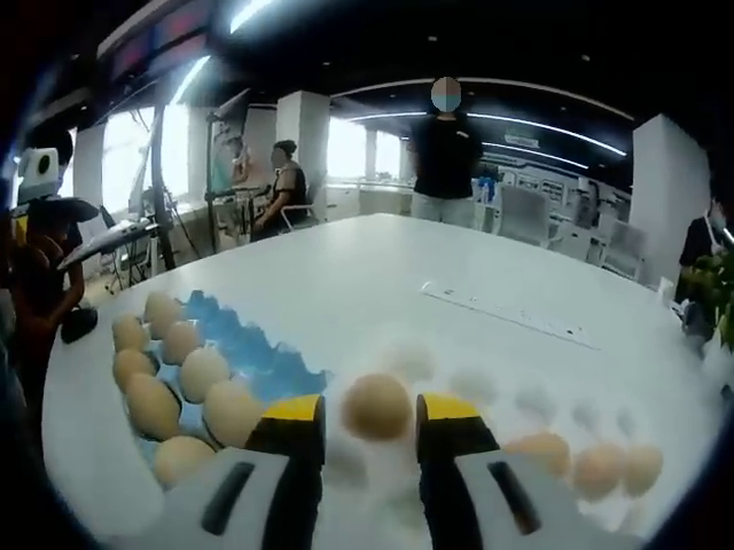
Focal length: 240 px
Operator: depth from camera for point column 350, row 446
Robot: I'd estimate 109 millimeters.
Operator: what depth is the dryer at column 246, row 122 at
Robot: I can't tell, because I don't see any dryer.
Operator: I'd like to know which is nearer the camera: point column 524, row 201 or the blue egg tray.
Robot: The blue egg tray is nearer.
